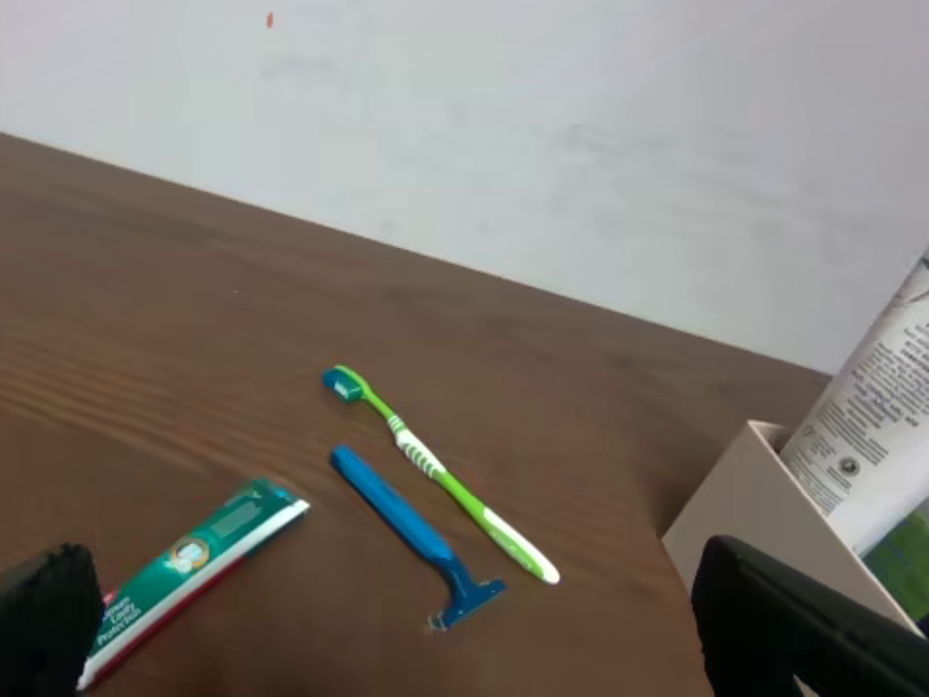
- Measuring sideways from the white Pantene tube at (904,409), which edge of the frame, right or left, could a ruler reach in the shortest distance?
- Right.
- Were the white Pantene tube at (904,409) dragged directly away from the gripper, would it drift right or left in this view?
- Right.
